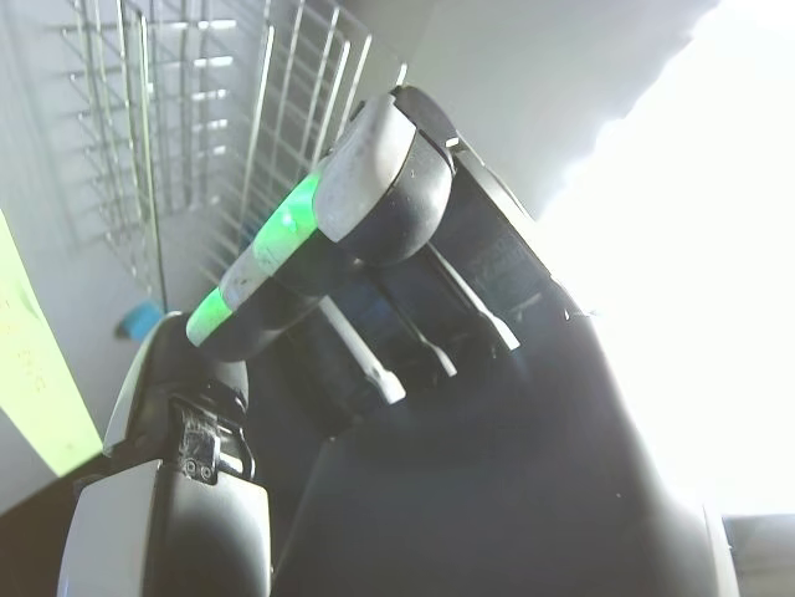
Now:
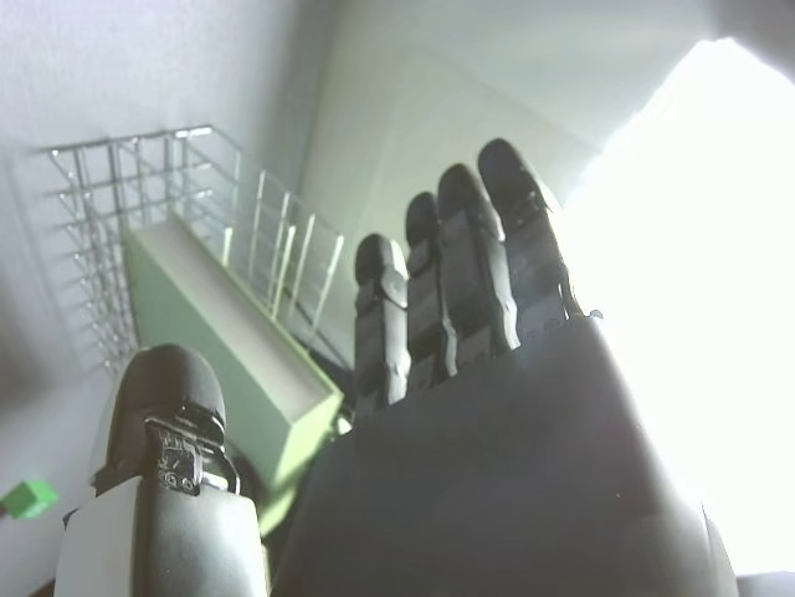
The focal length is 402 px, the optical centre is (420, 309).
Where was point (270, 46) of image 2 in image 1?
out of view
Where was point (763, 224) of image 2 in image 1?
out of view
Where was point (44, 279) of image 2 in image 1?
[42, 138]
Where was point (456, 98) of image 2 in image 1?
out of view
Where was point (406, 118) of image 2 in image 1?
out of view
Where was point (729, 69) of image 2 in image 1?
out of view
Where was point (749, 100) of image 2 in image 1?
out of view
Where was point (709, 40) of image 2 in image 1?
out of view
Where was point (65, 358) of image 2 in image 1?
[67, 248]
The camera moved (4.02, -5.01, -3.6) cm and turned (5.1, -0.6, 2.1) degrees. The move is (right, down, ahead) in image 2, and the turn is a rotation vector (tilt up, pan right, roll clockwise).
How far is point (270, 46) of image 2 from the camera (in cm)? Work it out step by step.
Match in image 1: out of view, so can't triangulate
Estimated depth ≈ 31.1 cm
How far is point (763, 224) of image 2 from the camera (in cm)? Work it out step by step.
Match in image 1: out of view, so can't triangulate
Estimated depth ≈ 32.7 cm
